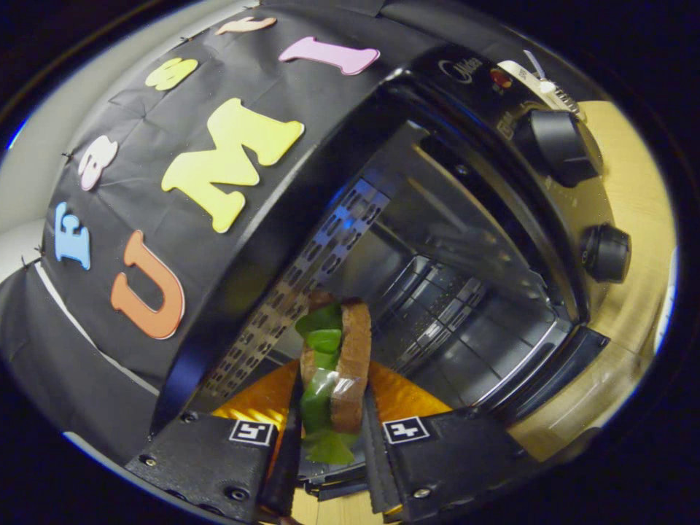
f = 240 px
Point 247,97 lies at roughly 46.4cm from the camera.
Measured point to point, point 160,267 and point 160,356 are 37.1cm apart.
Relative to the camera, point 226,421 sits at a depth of 5.7cm.
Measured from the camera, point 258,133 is 49.0cm away.
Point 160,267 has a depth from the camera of 51.4cm.
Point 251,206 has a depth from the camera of 52.3cm.
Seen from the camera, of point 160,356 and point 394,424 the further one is point 160,356.
